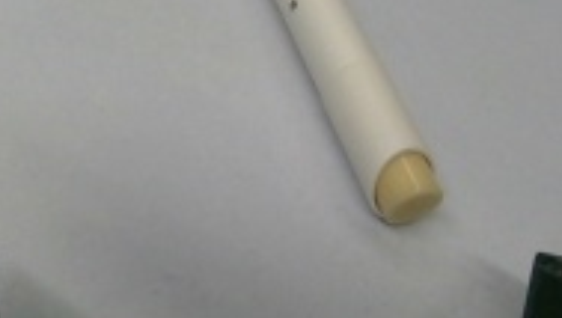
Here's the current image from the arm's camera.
Is it point (x=57, y=25) or point (x=411, y=197) that's closer to the camera?
Point (x=411, y=197).
Is it point (x=388, y=57) or point (x=286, y=218) that's closer to the camera?
Point (x=286, y=218).
Is it point (x=49, y=307) or point (x=269, y=126) that's closer to the camera?
Point (x=49, y=307).
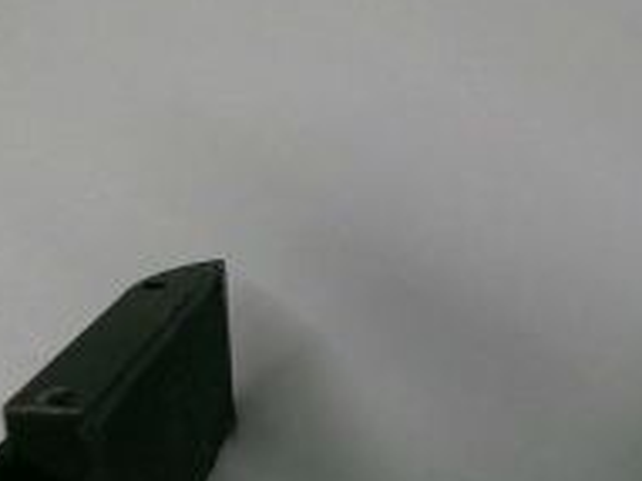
Is it point (x=398, y=193) or point (x=179, y=408) that's closer to the camera?
Point (x=179, y=408).
Is it point (x=452, y=206) or point (x=334, y=25) that's closer to the camera?
Point (x=452, y=206).
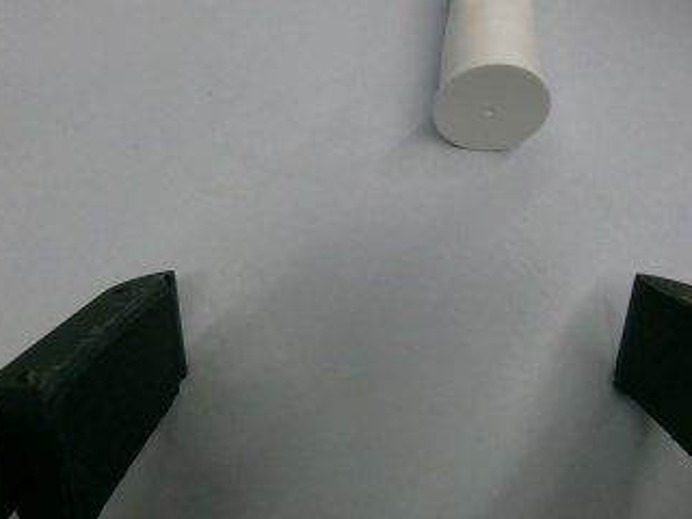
Is it point (x=221, y=197) or point (x=249, y=52) that's closer to the camera?
Point (x=221, y=197).
Is it point (x=383, y=262) or point (x=210, y=35) that's closer to the camera?
Point (x=383, y=262).
